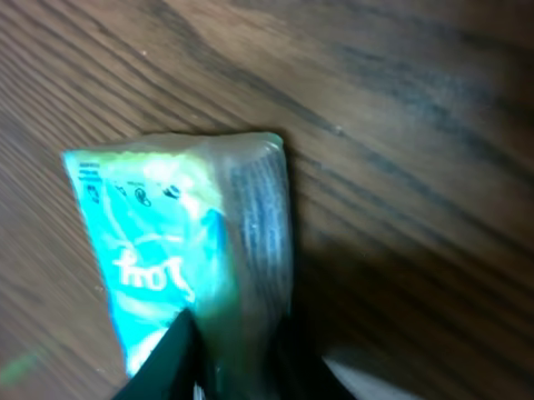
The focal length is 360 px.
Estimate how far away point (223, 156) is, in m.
0.069
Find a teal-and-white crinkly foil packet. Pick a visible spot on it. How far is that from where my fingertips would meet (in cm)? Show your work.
Where the fingertips would meet: pixel (246, 331), depth ~ 9.5 cm
Teal-and-white crinkly foil packet: pixel (181, 193), depth ~ 6.9 cm
Ahead = object depth - fingertip depth = 6.9 - 9.5 = -2.6 cm
Right of the fingertips ~ -1.2 cm
Down from the fingertips ~ -3.6 cm
Total distance = sqrt(ahead**2 + right**2 + down**2) = sqrt((-2.6)**2 + (-1.2)**2 + (-3.6)**2) = 4.6 cm
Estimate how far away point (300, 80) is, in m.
0.078
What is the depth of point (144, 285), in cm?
8.4
